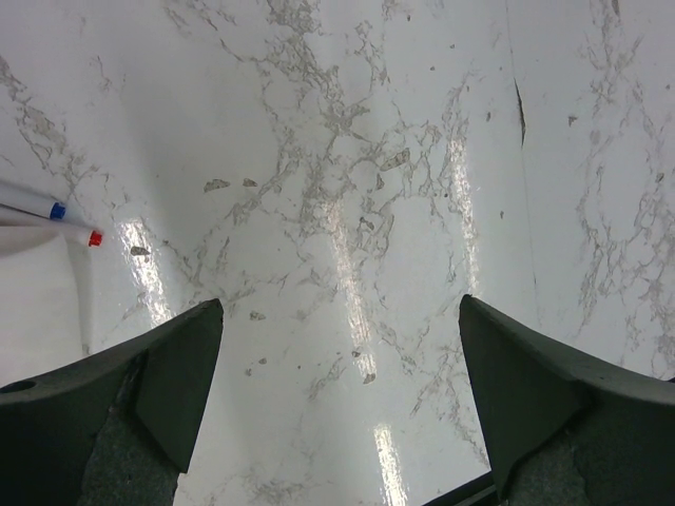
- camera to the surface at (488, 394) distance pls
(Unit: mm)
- ~120 mm
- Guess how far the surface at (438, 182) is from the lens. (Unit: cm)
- ~31.4 cm
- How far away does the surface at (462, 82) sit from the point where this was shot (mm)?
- ~306 mm
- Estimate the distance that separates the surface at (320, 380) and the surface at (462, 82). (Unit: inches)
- ~9.7 in
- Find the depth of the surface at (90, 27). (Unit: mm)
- ~225 mm
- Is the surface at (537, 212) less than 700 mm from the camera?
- Yes
